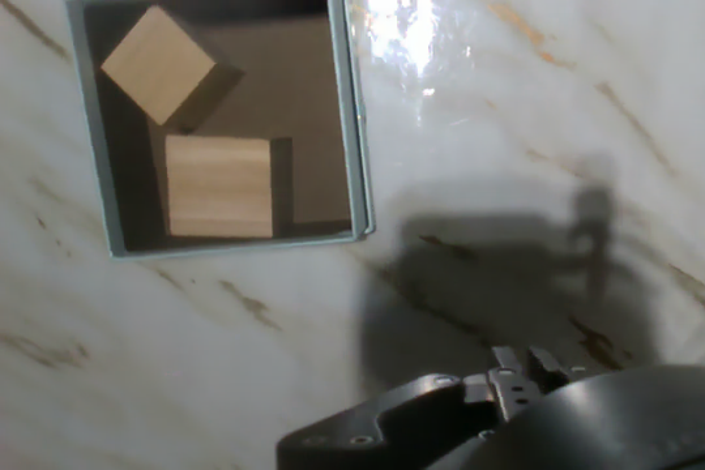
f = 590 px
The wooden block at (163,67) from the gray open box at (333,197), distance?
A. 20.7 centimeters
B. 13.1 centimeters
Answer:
B
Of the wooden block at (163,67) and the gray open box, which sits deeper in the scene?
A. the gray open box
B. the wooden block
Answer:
A
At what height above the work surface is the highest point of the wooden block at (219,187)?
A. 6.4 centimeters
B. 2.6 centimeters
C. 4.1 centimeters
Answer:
A
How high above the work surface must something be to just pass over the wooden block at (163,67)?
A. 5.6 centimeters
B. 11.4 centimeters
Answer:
A
